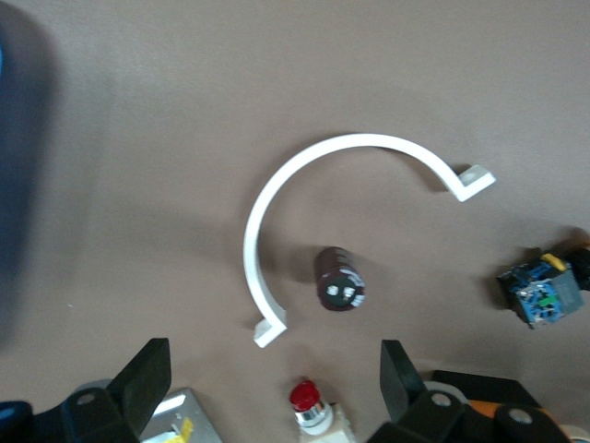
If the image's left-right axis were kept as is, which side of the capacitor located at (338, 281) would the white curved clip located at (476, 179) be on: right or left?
Right.
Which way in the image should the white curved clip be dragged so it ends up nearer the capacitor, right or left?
Left.
